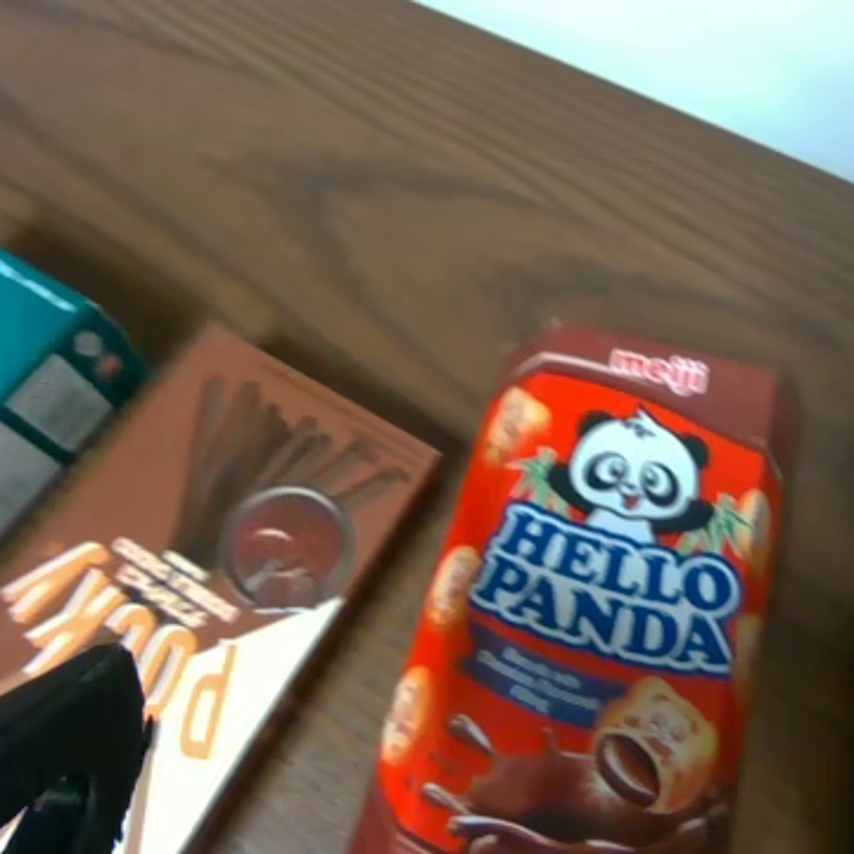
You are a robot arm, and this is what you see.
Prompt: Distance from the end of the fingers to the brown stick-biscuit box at column 195, row 556, please. Use a full sentence.
Response: The brown stick-biscuit box at column 195, row 556 is 12.2 cm away.

Prompt: Given the wrist camera frame, should the end effector be moved up or down to point directly at the Hello Panda pack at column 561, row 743? Tell me briefly.
Response: In the picture, down.

Prompt: Depth of the Hello Panda pack from the viewer? Tell me briefly.
Response: Its depth is about 15.9 cm.

Prompt: Looking at this frame, should the TCP go left to align with the Hello Panda pack? Return a boolean.
Response: false

